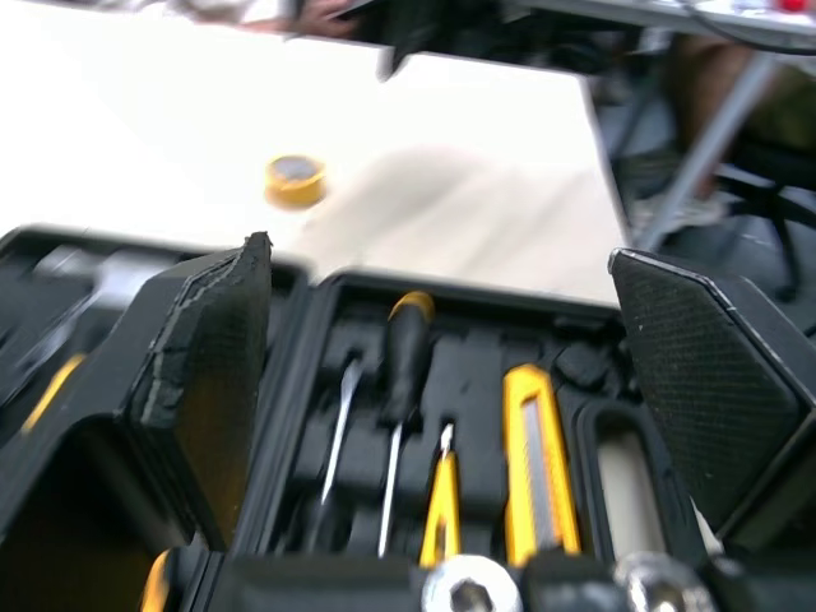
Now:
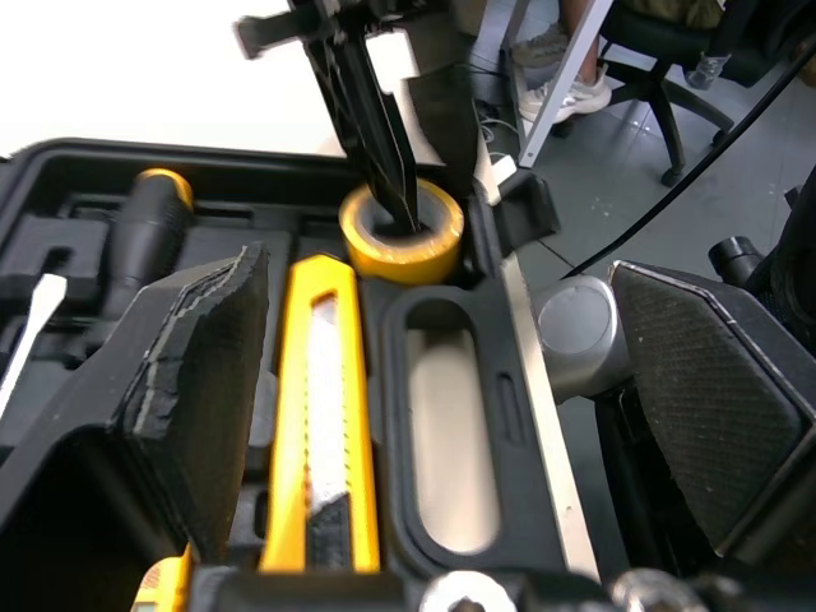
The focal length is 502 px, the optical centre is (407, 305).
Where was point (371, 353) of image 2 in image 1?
[567, 445]
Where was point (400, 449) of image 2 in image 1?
[597, 518]
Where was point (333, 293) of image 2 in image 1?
[535, 397]
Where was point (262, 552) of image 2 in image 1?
hidden
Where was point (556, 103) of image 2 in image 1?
[667, 213]
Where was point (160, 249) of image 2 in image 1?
[416, 355]
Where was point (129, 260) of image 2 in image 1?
[399, 362]
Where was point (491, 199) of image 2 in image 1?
hidden
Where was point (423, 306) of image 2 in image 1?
[607, 413]
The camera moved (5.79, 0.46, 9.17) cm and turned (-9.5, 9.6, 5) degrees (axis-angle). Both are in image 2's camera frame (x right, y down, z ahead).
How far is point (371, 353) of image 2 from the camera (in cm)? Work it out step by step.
In image 1: (567, 445)
Lens distortion: small
Without the rotation = (567, 445) rotated by (9.5, -9.6, -5) degrees = (482, 345)
Parallax in x = 482 - 371 = 111 px
Pixels from centre = 482 - 407 = 75 px
Depth = (focal length · move right - pixels from centre · move ahead) / parallax = (502 · 5.79 - 75 · 9.17) / 111 = (2906.58 - 687.75) / 111 = 2218.83 / 111 = 20.0 cm
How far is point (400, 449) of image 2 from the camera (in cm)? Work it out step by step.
In image 1: (597, 518)
Lens distortion: small
Without the rotation = (597, 518) rotated by (9.5, -9.6, -5) degrees = (511, 406)
Parallax in x = 511 - 400 = 111 px
Pixels from centre = 511 - 407 = 104 px
Depth = (focal length · move right - pixels from centre · move ahead) / parallax = (502 · 5.79 - 104 · 9.17) / 111 = (2906.58 - 953.68) / 111 = 1952.9 / 111 = 17.6 cm
